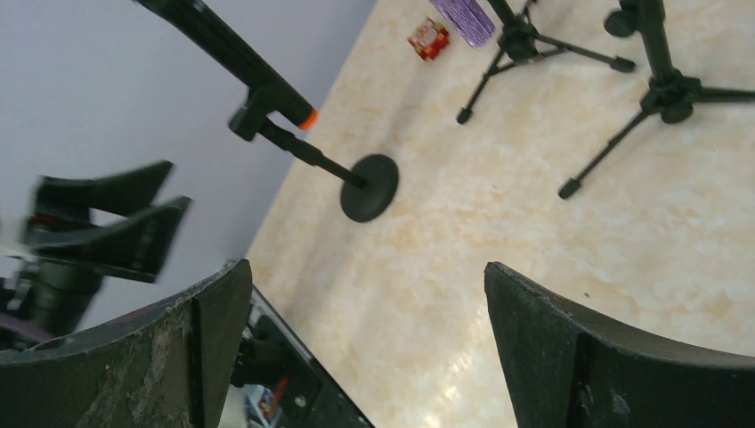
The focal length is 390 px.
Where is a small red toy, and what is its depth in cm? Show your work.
Location: (428, 39)
Edge pixels: (417, 53), (442, 26)
Size in the image = √((442 - 417)² + (53 - 26)²) = 37 px
Real size ≈ 5.3 cm
Depth = focal length · real size / size in the image = 390 · 5.3 / 37 = 55.9 cm
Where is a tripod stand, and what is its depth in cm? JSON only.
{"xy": [677, 91], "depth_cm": 31.9}
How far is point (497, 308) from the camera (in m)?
0.13
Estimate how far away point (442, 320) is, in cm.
43.6
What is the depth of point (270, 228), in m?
0.75
